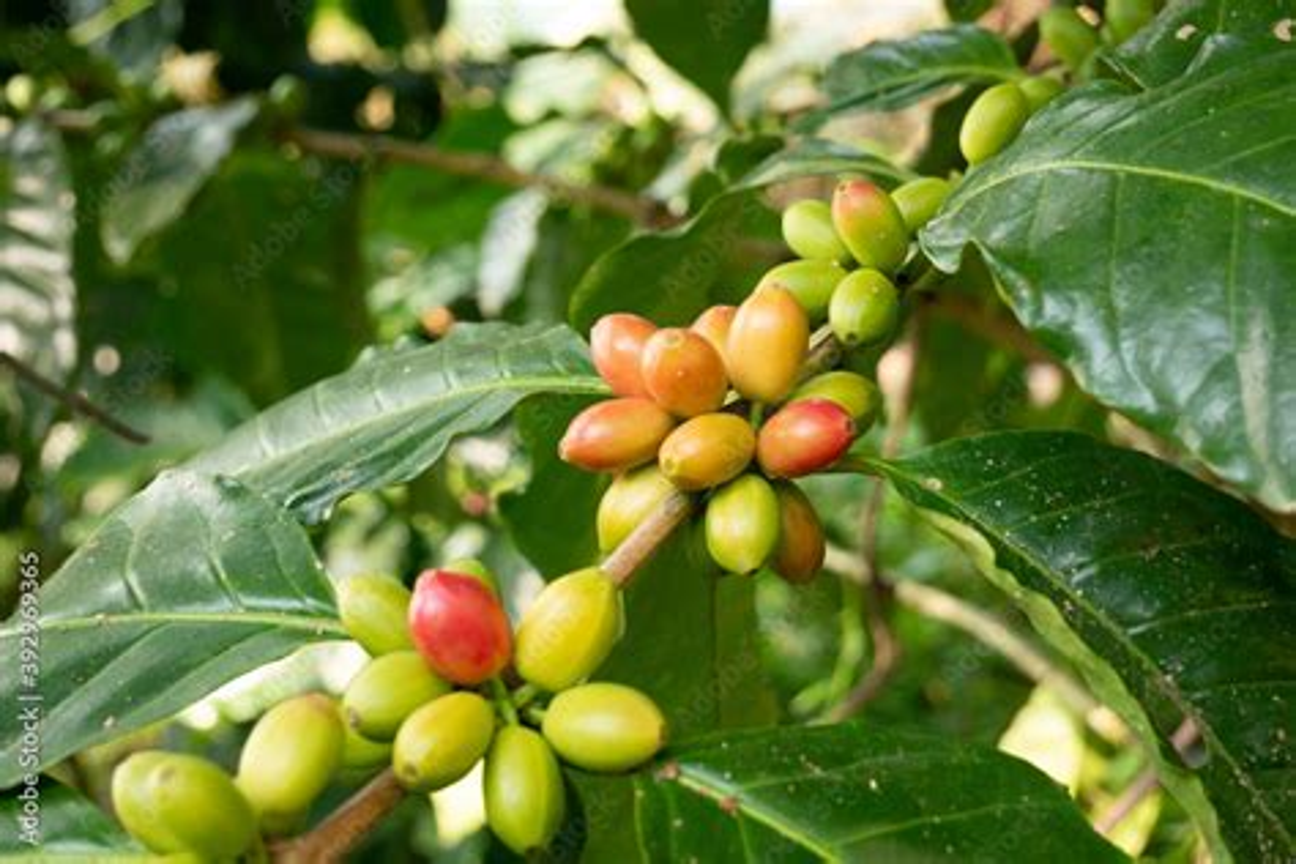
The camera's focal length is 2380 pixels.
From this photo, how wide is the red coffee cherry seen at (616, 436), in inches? 0.3 in
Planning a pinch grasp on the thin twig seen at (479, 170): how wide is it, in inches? 0.2 in
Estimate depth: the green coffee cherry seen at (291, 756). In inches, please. 10.5 in
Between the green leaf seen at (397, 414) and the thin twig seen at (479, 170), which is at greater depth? The thin twig
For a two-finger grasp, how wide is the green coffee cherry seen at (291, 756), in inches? 0.4 in
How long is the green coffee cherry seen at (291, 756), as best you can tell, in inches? 0.6 in
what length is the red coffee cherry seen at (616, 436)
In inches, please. 0.6 in
